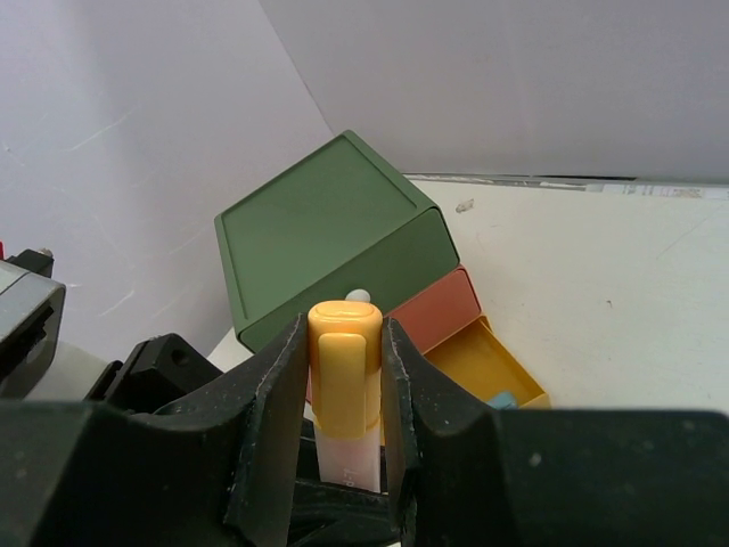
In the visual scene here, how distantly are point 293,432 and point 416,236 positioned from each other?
9.89 inches

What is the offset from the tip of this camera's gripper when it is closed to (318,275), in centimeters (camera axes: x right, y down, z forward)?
(-3.0, -2.1, 19.8)

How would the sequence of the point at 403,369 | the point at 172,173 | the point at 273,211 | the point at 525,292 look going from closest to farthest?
1. the point at 403,369
2. the point at 273,211
3. the point at 525,292
4. the point at 172,173

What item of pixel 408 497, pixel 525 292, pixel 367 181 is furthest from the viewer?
pixel 525 292

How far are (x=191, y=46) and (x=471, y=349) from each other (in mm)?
571

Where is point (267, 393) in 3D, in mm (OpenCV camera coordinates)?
(-19, 22, 86)

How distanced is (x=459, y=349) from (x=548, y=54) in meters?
0.362

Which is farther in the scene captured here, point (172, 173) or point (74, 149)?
point (172, 173)

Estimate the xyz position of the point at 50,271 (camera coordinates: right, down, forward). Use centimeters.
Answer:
(-10.3, -0.3, 14.5)

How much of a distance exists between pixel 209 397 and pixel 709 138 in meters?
0.614

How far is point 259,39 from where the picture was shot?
2.320 feet

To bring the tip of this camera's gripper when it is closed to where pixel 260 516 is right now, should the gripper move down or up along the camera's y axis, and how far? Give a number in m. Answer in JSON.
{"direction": "down", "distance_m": 0.026}

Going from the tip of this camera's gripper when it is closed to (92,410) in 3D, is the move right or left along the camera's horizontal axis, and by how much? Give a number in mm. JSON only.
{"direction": "left", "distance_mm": 17}

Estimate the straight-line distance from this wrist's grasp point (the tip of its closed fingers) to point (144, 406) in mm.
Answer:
83

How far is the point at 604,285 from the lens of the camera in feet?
1.586

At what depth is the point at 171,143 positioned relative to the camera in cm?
64.4

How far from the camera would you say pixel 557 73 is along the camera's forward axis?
1.755 ft

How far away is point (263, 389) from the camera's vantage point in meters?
0.088

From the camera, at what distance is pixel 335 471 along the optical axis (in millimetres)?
162

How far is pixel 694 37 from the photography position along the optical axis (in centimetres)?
43.0

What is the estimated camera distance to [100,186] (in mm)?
589

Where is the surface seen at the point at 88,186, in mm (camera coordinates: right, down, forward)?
(-363, -123, 579)

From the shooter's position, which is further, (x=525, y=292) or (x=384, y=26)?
(x=384, y=26)

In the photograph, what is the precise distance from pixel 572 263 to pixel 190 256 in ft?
1.795

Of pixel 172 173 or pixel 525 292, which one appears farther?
pixel 172 173

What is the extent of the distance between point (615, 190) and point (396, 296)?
0.378 meters

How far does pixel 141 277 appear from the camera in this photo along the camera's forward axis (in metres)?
0.651
